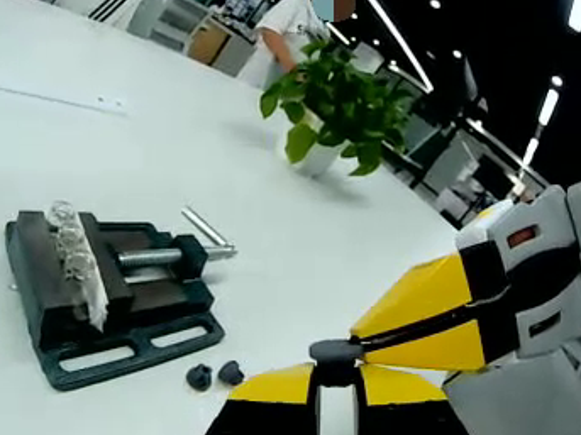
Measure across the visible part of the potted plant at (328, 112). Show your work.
Physical span ≈ 29.1 cm
Endpoints: (280, 80), (382, 149)
Span in pixels = √((382 − 280)² + (149 − 80)²) = 123 px
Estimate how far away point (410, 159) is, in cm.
224.6
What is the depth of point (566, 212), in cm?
15.6
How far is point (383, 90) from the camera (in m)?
0.790
